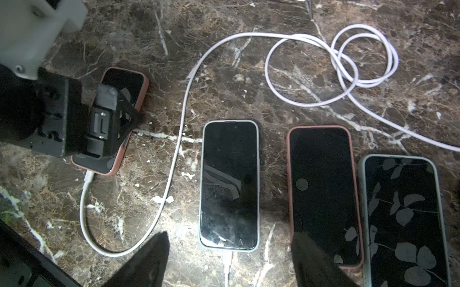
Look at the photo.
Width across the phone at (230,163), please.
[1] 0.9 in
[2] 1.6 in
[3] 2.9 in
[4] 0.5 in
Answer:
[3] 2.9 in
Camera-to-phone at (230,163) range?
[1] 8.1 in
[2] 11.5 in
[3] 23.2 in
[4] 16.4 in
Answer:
[1] 8.1 in
